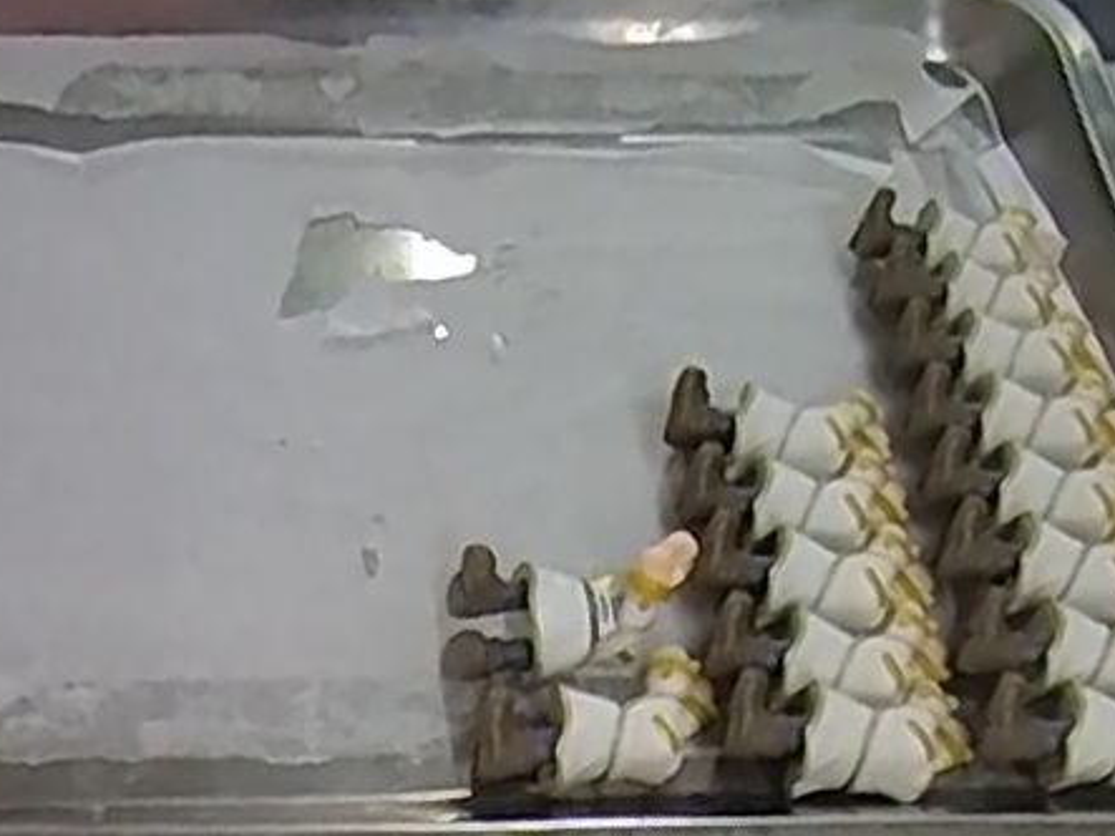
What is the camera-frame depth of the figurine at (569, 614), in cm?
30.3
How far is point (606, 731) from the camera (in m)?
0.284
